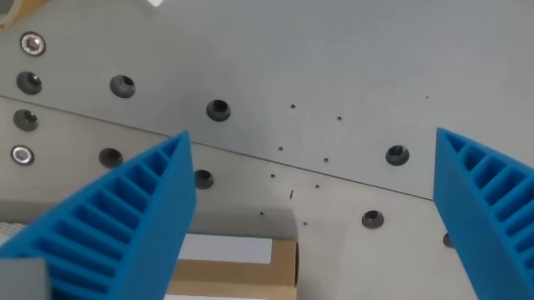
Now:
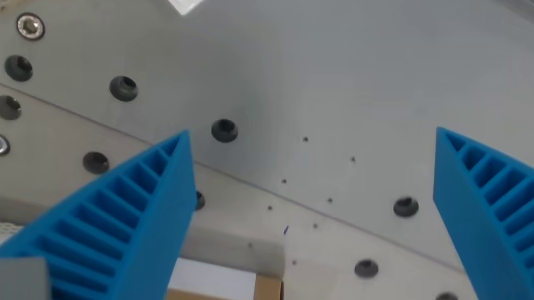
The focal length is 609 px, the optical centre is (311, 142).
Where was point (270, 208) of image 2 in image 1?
[273, 176]
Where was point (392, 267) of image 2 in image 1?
[396, 214]
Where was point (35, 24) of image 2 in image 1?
[37, 41]
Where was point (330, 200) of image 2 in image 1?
[326, 160]
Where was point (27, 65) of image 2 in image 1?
[37, 79]
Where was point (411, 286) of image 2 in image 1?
[416, 230]
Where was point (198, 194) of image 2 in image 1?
[205, 176]
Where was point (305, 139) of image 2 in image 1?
[293, 107]
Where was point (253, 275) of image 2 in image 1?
[269, 240]
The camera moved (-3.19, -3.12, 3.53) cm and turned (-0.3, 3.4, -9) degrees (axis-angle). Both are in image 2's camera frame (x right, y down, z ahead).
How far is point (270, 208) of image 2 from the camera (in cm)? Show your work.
In image 1: (273, 176)
Lens distortion: small
Corrected for the turn = (273, 176) rotated by (0.3, -3.4, 9) degrees = (232, 164)
Parallax in y = 164 - 208 = -44 px
Pixels from centre = 164 - 142 = 22 px
Depth = (focal length × move down - pixels from centre × move ahead) / parallax = (609 × (-3.12) - 22 × 3.53) / (-44) = (-1900.08 - 77.66) / (-44) = -1977.74 / (-44) = 44.9 cm
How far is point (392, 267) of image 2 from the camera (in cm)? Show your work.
In image 1: (396, 214)
Lens distortion: small
Corrected for the turn = (396, 214) rotated by (0.3, -3.4, 9) degrees = (348, 220)
Parallax in y = 220 - 267 = -47 px
Pixels from centre = 220 - 142 = 78 px
Depth = (focal length × move down - pixels from centre × move ahead) / parallax = (609 × (-3.12) - 78 × 3.53) / (-47) = (-1900.08 - 275.34) / (-47) = -2175.42 / (-47) = 46.3 cm
